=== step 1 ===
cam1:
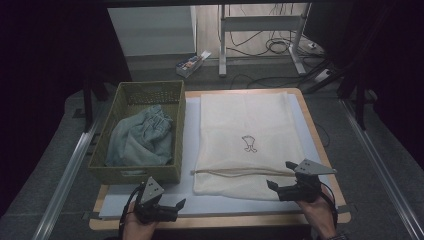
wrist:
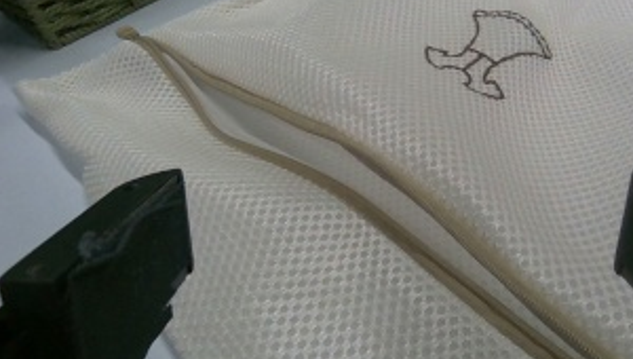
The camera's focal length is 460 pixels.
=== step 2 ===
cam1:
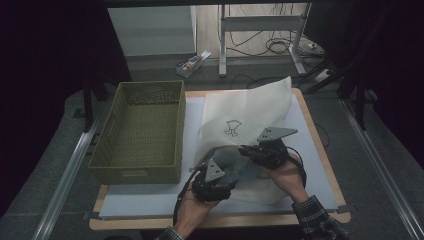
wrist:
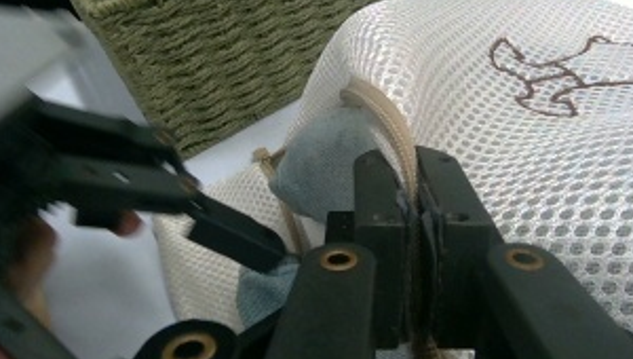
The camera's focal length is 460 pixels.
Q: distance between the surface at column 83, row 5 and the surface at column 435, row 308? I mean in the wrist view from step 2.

about 229 mm

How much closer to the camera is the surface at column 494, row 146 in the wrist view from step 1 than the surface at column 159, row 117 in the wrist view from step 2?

102 mm

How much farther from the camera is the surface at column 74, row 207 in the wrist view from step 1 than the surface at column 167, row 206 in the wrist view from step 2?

48 mm

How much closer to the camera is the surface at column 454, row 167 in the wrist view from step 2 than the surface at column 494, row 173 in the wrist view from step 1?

76 mm

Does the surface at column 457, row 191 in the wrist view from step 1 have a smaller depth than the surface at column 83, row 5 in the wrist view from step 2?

yes

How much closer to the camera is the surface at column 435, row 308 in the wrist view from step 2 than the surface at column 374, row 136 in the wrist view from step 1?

104 mm

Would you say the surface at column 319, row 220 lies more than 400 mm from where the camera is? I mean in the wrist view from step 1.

no

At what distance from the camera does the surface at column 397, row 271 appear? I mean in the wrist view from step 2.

about 77 mm

